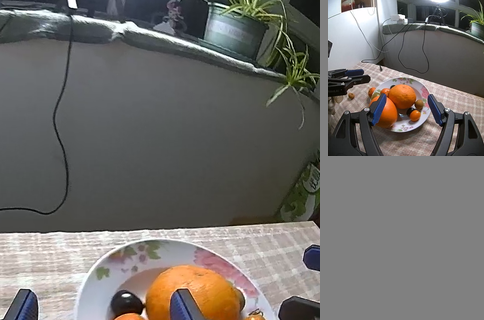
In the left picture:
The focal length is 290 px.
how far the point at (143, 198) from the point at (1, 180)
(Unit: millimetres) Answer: 325mm
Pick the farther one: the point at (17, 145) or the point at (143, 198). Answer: My answer is the point at (143, 198).
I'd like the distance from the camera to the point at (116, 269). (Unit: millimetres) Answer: It's roughly 226mm from the lens.
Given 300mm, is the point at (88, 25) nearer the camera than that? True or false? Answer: False
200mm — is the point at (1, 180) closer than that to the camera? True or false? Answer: False
